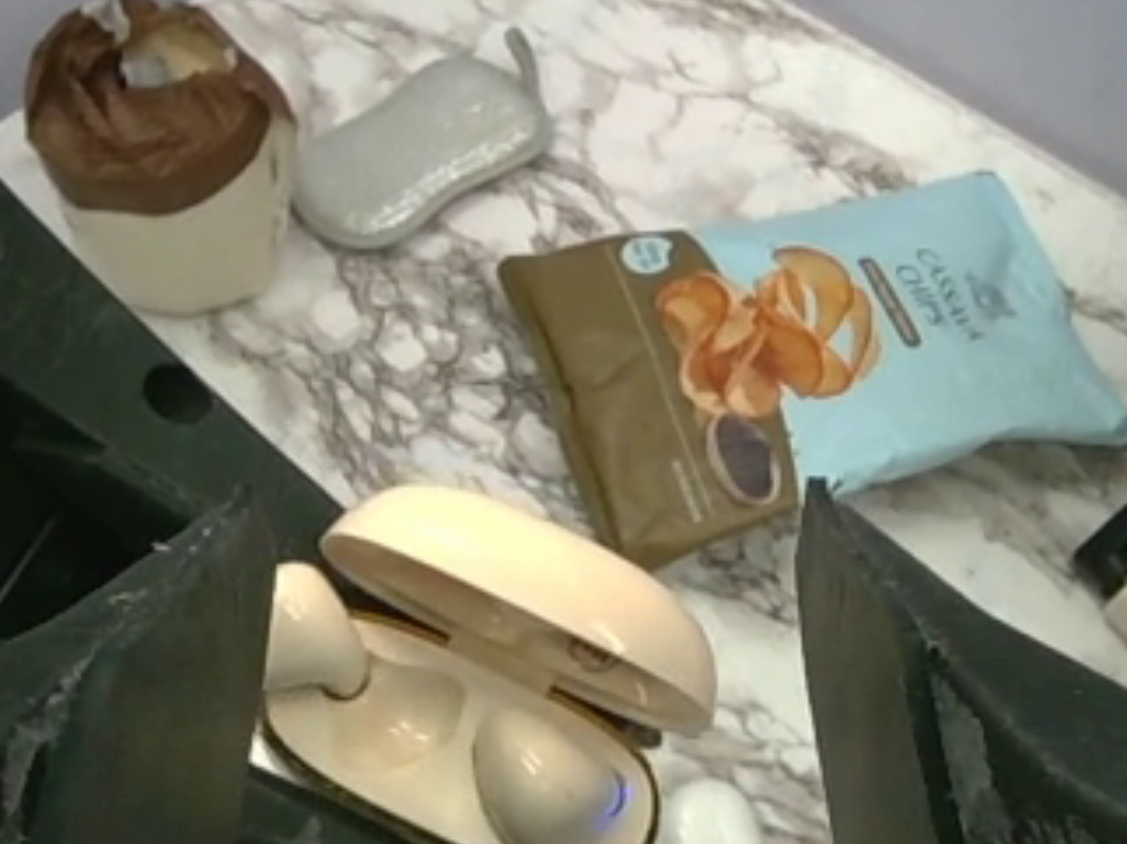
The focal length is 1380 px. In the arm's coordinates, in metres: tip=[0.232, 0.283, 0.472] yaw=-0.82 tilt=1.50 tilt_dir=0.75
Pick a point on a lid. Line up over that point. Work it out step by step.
Lid: at (474, 565)
Spot straight below the gripper: (532, 602)
Offset right in the picture ≈ -0.007 m
Offset up in the picture ≈ 0.003 m
Picture right, in the arm's axes = (cos(yaw), sin(yaw)) = (cos(-0.82), sin(-0.82)) = (0.682, -0.731)
Picture up, in the arm's axes = (-sin(yaw), cos(yaw)) = (0.731, 0.682)
Move = offset right * picture right + offset up * picture up = -0.007 * (0.682, -0.731) + 0.003 * (0.731, 0.682) = (-0.003, 0.007) m
New position = tip + move = (0.232, 0.283) + (-0.003, 0.007) = (0.229, 0.290) m
Distance to move = sqrt((-0.003)^2 + 0.007^2) = 0.008 m
Lined up to begin with (within 0.02 m)? 0.008 < 0.02, so yes
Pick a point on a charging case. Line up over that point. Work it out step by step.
Charging case: at (526, 618)
Spot straight below the gripper: (532, 602)
Offset right in the picture ≈ -0.001 m
Offset up in the picture ≈ -0.001 m
Picture right, in the arm's axes = (cos(yaw), sin(yaw)) = (cos(-0.82), sin(-0.82)) = (0.682, -0.731)
Picture up, in the arm's axes = (-sin(yaw), cos(yaw)) = (0.731, 0.682)
Move = offset right * picture right + offset up * picture up = -0.001 * (0.682, -0.731) + (-0.001) * (0.731, 0.682) = (-0.001, 0.000) m
New position = tip + move = (0.232, 0.283) + (-0.001, 0.000) = (0.231, 0.283) m
Distance to move = sqrt((-0.001)^2 + 0.000^2) = 0.001 m
Lined up to begin with (within 0.02 m)? 0.001 < 0.02, so yes
